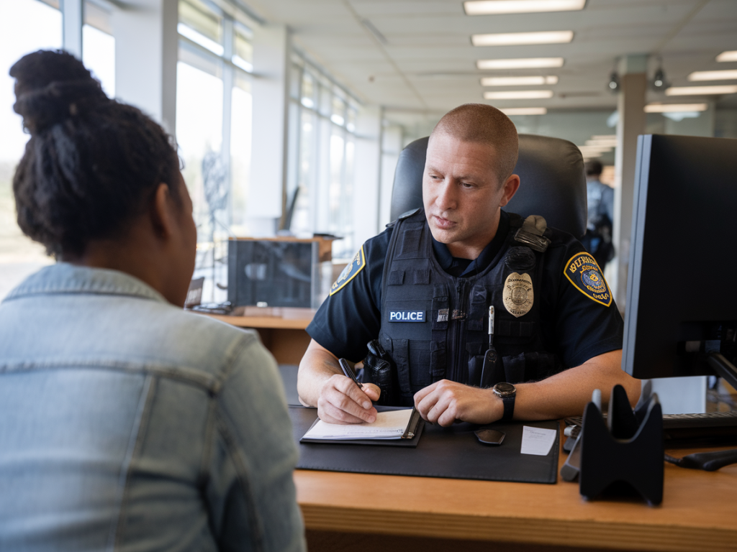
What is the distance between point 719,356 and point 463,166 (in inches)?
27.6

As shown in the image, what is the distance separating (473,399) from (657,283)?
1.22 feet

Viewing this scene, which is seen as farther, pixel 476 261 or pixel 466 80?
pixel 466 80

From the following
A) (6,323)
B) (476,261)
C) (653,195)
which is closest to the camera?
(6,323)

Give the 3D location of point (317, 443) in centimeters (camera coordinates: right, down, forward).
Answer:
(-8, 27, 100)

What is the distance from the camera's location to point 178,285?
27.1 inches

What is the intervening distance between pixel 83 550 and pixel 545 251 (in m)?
1.21

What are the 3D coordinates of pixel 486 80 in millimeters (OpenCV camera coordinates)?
(1489, -2482, 7734)

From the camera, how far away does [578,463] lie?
860mm

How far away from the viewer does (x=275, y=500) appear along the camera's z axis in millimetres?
568

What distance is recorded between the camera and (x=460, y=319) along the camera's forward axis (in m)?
1.42

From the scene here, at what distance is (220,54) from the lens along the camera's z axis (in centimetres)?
531

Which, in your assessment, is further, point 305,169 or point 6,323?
point 305,169

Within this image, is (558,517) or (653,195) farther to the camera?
(653,195)

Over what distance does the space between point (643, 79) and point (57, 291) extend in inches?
288

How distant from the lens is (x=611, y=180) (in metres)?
10.3

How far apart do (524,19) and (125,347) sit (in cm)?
557

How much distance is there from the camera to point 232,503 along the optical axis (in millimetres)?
556

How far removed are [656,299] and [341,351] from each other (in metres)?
0.83

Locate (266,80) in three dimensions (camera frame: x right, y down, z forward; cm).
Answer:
(-99, -192, 597)

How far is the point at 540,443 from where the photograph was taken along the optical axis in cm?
101

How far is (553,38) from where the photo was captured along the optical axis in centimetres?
595

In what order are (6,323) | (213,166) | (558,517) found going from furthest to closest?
1. (213,166)
2. (558,517)
3. (6,323)
